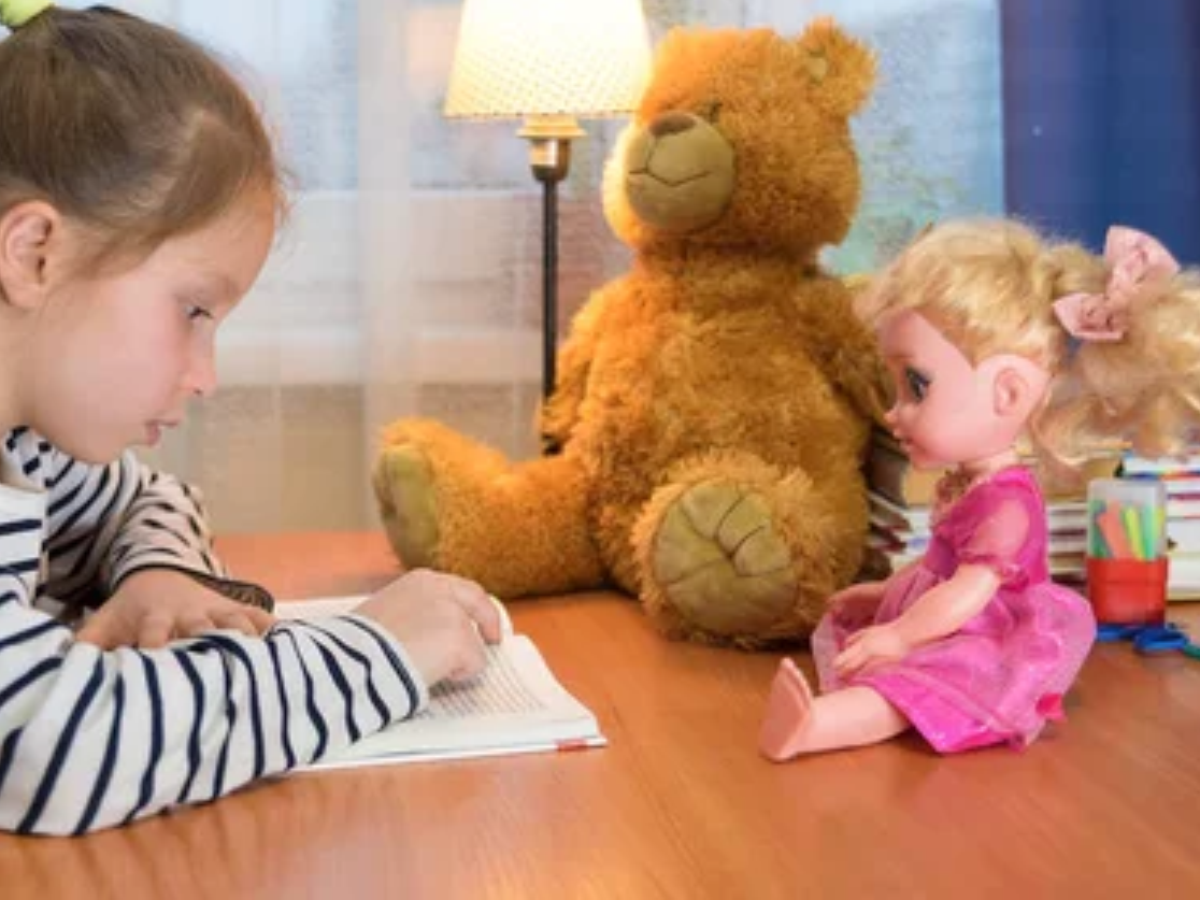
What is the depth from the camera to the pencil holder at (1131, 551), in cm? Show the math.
Edges: (1127, 478), (1127, 627)
True size across the line of sight ≈ 9.4 cm
Apparent size = 627 − 478 = 149 px
Focal length ≈ 1930 px
Distance from the camera = focal length × true size / apparent size = 1930 × 9.4 / 149 = 121.8 cm
